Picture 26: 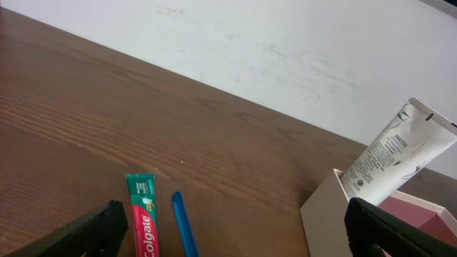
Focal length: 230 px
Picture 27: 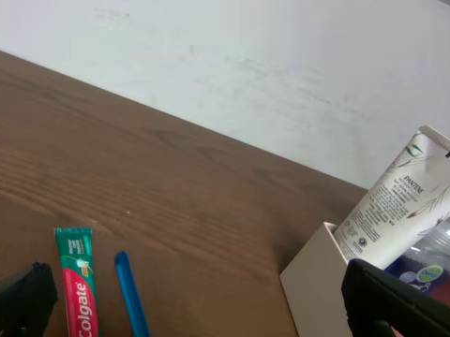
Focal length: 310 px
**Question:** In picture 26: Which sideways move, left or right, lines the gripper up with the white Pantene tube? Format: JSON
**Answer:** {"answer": "right"}

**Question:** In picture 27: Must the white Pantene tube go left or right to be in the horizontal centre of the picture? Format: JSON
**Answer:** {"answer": "left"}

